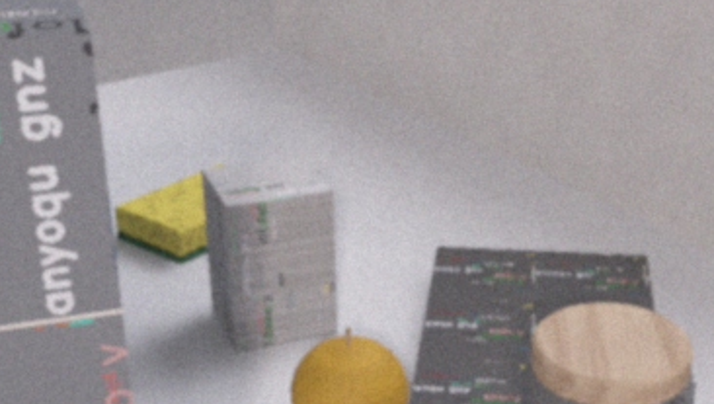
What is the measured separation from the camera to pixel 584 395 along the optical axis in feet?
1.844

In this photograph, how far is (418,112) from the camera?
1117mm

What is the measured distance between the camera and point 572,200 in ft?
3.132

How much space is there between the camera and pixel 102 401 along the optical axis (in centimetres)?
35.3

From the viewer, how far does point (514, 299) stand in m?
0.777

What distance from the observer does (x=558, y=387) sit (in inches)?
22.43

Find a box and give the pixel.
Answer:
(270,252)

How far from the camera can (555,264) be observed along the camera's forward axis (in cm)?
81.7
